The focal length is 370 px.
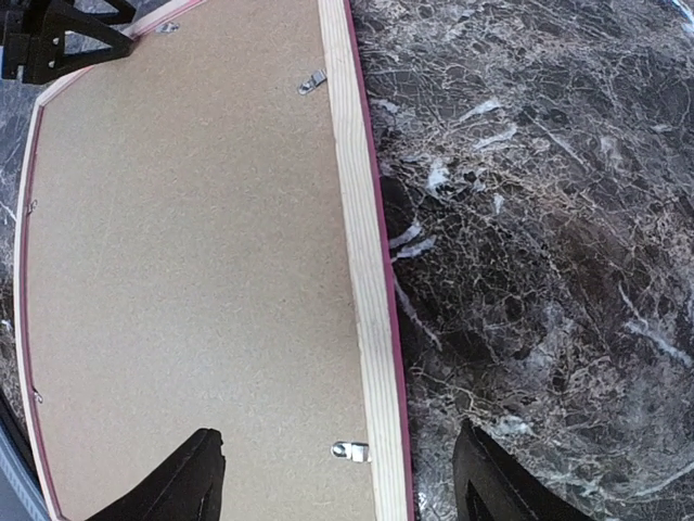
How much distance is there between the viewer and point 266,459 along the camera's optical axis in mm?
168

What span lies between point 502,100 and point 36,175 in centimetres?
38.2

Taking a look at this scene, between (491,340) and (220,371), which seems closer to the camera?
(491,340)

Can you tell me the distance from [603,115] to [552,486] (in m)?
0.180

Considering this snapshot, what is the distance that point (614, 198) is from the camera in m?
0.137

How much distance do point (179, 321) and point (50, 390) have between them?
0.177 meters

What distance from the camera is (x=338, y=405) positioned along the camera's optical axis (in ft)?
0.527

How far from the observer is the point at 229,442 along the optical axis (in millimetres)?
174

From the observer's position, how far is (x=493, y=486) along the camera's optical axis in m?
0.070

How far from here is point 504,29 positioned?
15.9cm

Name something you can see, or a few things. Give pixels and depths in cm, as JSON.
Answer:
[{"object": "rail", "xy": [358, 239], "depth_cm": 16.2}, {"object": "board", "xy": [184, 250], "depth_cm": 19.5}]

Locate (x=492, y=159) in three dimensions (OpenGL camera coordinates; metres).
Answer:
(0.072, 0.047, -0.158)

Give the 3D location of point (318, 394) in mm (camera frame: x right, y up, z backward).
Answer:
(-9, -61, -164)

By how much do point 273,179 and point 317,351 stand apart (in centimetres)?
8.8

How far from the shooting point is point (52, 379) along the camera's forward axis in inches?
9.16

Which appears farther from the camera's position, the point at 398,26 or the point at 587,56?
the point at 398,26

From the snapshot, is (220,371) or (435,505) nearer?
(435,505)

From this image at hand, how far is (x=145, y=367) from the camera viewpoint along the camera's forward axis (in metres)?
0.195
